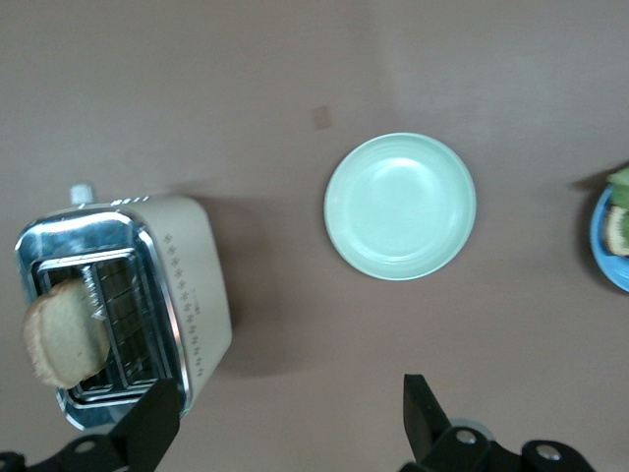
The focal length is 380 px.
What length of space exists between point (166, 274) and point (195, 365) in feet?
0.362

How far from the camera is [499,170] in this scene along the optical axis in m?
0.521

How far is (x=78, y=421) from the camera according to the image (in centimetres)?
41.5

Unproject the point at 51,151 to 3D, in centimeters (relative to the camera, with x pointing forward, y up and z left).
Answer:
(54.7, 12.8, 38.5)

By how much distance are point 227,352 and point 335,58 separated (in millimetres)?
455

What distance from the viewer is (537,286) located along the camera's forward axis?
0.546m

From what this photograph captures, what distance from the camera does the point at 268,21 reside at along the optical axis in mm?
502

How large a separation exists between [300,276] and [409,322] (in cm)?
17.5

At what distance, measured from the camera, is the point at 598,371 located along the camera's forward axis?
0.564m

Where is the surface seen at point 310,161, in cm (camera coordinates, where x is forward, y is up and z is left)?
(53.1, 10.9, 1.0)

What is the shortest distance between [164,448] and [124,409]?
1.105 ft

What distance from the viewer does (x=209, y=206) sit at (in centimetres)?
55.0

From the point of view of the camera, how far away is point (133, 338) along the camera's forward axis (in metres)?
0.428

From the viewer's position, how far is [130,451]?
0.113 metres

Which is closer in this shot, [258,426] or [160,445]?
[160,445]

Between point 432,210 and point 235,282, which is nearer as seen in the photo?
point 432,210

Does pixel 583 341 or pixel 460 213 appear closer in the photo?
pixel 460 213
